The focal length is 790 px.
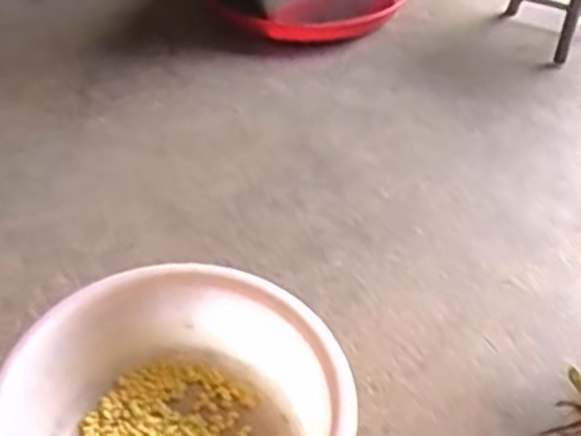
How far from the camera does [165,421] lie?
91.6 cm

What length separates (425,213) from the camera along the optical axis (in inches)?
47.20

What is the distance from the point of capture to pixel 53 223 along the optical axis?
47.00 inches

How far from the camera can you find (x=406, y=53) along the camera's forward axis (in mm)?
1533

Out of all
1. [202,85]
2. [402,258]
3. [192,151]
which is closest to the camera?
[402,258]

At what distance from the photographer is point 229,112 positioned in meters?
1.342

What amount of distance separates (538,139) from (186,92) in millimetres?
603

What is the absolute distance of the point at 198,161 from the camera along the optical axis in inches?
49.33

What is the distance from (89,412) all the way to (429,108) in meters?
0.786

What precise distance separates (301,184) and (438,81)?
0.402 meters

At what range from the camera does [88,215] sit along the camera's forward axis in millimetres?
1187

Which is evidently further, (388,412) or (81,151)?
(81,151)

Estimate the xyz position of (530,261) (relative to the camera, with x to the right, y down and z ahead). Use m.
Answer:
(0.333, 0.058, 1.143)

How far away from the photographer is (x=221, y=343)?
3.190 feet

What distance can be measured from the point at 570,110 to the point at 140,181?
752mm

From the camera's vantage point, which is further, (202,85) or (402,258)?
(202,85)

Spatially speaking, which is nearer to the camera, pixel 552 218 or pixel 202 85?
pixel 552 218

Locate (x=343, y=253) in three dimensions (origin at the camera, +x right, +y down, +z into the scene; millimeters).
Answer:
(74, 49, 1151)

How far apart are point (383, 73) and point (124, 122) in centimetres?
48.4

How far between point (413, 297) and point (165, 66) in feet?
2.197

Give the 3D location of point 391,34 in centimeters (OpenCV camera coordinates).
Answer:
(20.1, -36.7, 157.2)

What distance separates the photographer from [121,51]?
150.0cm

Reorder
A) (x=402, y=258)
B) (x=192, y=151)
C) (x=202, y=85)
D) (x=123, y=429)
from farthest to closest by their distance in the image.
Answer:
(x=202, y=85) > (x=192, y=151) > (x=402, y=258) > (x=123, y=429)
